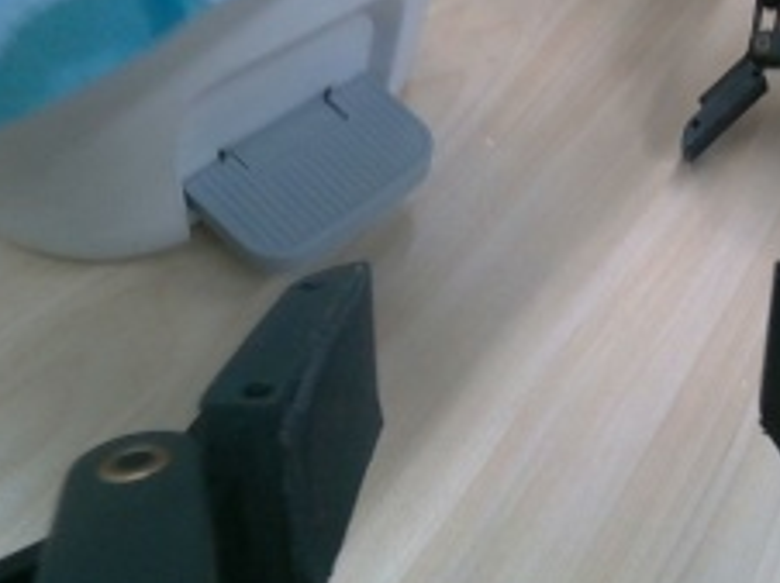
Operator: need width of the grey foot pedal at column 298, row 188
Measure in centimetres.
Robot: 4.1
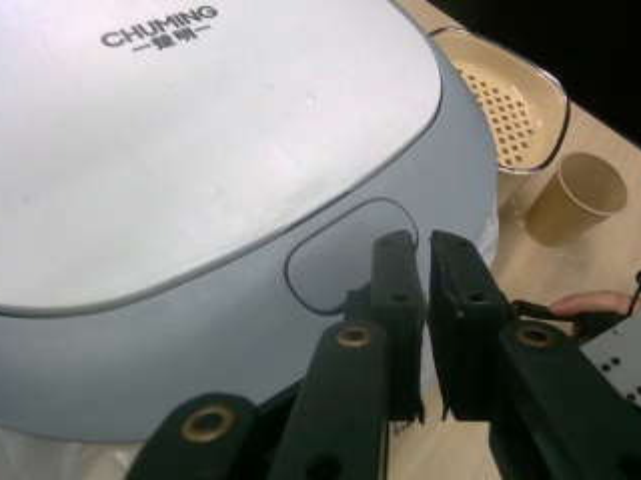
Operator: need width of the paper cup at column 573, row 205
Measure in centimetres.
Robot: 5.6
